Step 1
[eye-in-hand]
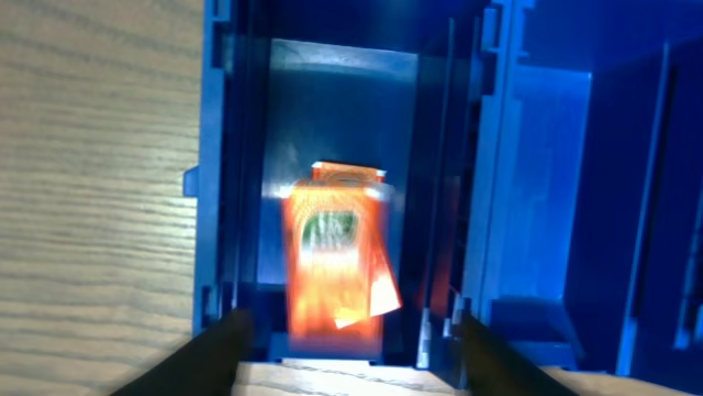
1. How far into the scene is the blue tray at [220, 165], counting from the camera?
4.3 inches
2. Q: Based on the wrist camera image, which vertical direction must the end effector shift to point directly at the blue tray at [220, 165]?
up
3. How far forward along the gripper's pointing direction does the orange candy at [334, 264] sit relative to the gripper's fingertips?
2.0 inches
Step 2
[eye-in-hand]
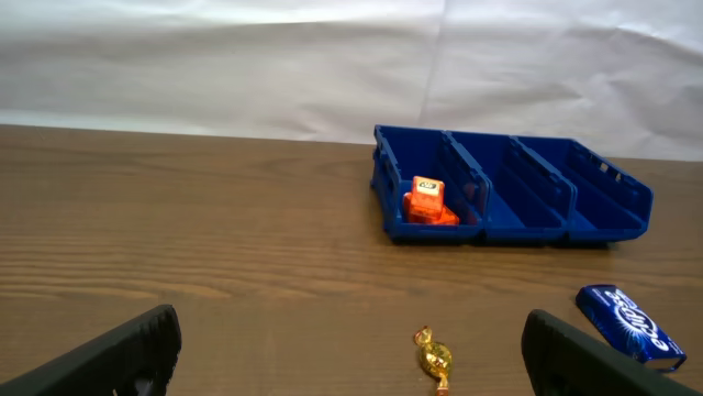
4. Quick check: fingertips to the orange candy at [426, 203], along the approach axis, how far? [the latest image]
11.2 inches
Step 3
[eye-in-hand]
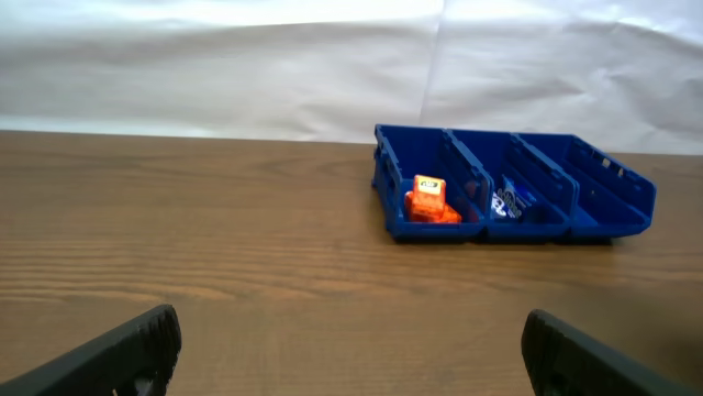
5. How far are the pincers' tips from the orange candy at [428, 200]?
12.3 inches
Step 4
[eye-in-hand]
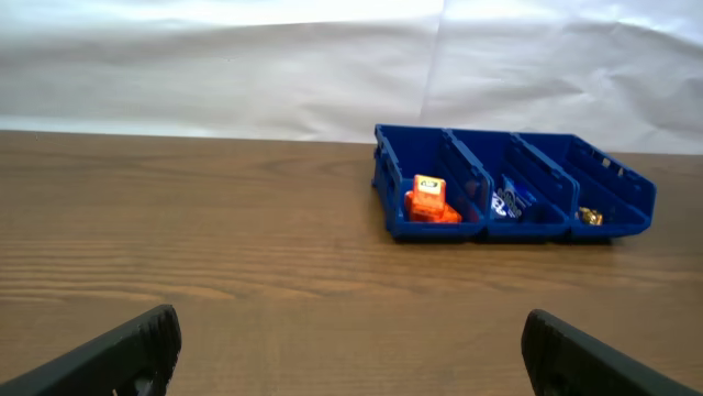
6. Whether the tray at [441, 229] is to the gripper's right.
yes
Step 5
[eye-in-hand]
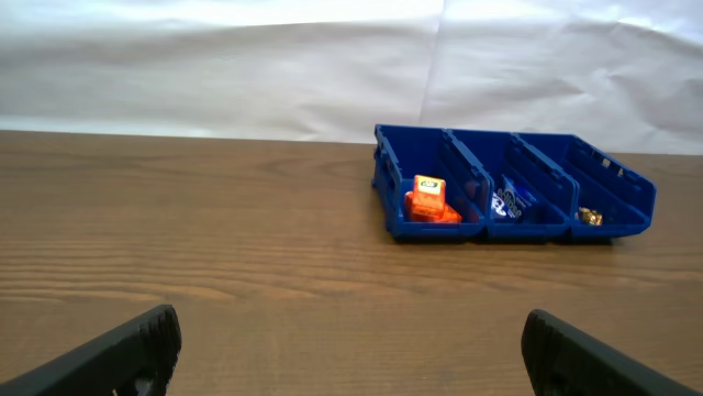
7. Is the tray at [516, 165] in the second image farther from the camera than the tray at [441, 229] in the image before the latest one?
yes
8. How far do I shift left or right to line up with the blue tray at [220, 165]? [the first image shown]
1.6 inches left
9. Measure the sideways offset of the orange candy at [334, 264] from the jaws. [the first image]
0.3 inches left
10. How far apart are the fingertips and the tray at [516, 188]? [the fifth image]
16.1 inches
